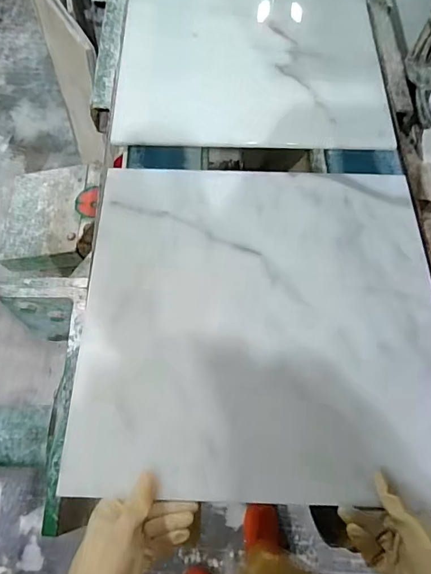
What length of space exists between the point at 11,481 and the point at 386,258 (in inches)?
43.36

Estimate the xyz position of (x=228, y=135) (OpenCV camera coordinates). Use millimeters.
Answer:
(20, -248, 715)

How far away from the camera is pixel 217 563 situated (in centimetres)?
111.3

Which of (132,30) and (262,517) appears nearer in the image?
(132,30)

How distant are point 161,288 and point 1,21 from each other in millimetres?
1900

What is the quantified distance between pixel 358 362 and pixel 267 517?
0.738m

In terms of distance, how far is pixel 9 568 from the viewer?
108.4cm

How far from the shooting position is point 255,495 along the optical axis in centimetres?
48.1

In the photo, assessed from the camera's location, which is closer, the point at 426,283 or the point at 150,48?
the point at 426,283

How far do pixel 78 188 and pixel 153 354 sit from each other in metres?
0.693

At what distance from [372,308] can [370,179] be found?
0.688 feet

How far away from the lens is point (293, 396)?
0.530m

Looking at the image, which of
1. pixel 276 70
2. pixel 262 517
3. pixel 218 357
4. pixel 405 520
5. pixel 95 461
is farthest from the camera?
pixel 262 517

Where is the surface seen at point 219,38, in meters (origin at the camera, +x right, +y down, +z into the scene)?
(0.007, -0.451, 0.791)

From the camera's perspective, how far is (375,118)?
72.1 cm

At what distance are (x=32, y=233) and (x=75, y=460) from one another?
0.729 metres

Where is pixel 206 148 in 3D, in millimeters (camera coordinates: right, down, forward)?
(-16, -225, 708)

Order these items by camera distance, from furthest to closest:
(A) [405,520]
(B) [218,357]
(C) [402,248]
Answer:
(C) [402,248] → (B) [218,357] → (A) [405,520]

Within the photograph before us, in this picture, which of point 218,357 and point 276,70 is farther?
point 276,70

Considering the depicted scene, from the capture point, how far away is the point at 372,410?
20.79 inches

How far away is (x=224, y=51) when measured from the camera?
0.781 m

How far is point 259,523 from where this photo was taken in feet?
3.647

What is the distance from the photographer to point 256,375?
540 millimetres
